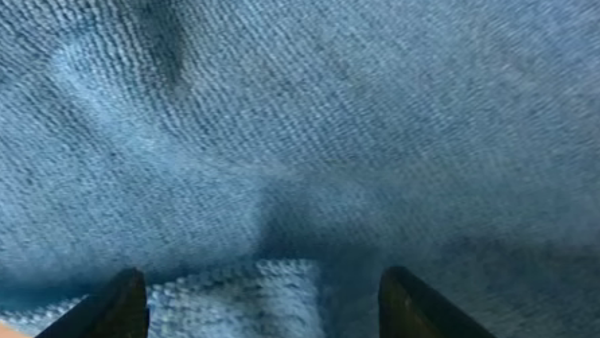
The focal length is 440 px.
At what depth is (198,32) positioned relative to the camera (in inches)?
5.00

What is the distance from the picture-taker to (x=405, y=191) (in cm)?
12.7

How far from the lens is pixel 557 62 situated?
0.403ft

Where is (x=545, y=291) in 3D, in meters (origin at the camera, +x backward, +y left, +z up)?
(-0.124, -0.065, -0.032)

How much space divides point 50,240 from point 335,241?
88 millimetres

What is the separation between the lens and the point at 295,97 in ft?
0.415

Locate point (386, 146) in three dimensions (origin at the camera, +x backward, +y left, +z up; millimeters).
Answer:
(-126, -24, 7)

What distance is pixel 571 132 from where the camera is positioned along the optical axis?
123 mm

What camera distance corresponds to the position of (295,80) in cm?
12.7

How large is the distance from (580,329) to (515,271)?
20 millimetres

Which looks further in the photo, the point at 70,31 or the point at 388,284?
the point at 70,31

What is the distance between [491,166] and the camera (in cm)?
12.5

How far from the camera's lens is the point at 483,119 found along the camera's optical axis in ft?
0.408

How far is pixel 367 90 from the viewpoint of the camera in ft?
0.414

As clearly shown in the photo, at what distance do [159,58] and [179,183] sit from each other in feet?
0.124

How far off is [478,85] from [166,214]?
0.097m

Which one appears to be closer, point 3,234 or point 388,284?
point 388,284

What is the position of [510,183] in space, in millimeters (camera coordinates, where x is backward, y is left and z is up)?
(-125, -57, -4)

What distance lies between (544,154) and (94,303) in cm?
11.6

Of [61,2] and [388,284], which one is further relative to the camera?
[61,2]

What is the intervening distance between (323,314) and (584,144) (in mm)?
83
